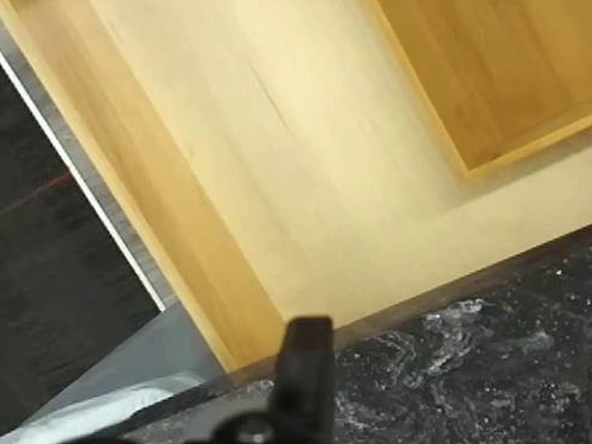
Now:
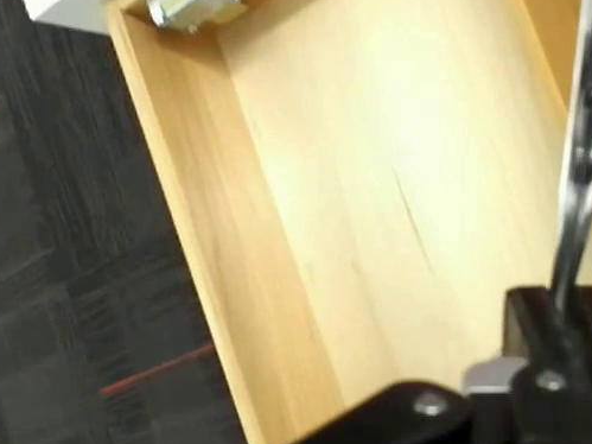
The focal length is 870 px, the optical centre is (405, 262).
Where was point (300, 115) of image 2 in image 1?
[156, 19]
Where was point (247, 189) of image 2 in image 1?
[124, 91]
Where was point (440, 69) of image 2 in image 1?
out of view
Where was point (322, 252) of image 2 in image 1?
[198, 133]
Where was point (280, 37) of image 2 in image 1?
out of view
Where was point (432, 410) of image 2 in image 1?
on the gripper
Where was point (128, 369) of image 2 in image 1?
out of view
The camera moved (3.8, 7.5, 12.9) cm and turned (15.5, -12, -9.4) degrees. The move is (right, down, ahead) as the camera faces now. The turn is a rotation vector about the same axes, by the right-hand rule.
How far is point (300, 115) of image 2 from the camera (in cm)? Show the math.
Match in image 1: (156, 19)
Lens distortion: small
Corrected for the turn = (156, 19) rotated by (-15.5, 12, 9.4) degrees = (372, 244)
Parallax in y = 244 − 115 = 129 px
Pixels from centre = 244 − 262 = -18 px
Depth = (focal length × move down − pixels from centre × move ahead) ÷ parallax = (870 × 7.5 − (-18) × 12.9) ÷ 129 = (6525 − (-232.2)) ÷ 129 = 6757.2 ÷ 129 = 52.4 cm
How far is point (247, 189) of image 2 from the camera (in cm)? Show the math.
Match in image 1: (124, 91)
Lens distortion: small
Corrected for the turn = (124, 91) rotated by (-15.5, 12, 9.4) degrees = (330, 304)
Parallax in y = 304 − 189 = 115 px
Pixels from centre = 304 − 262 = 42 px
Depth = (focal length × move down − pixels from centre × move ahead) ÷ parallax = (870 × 7.5 − 42 × 12.9) ÷ 115 = (6525 − 541.8) ÷ 115 = 5983.2 ÷ 115 = 52.0 cm
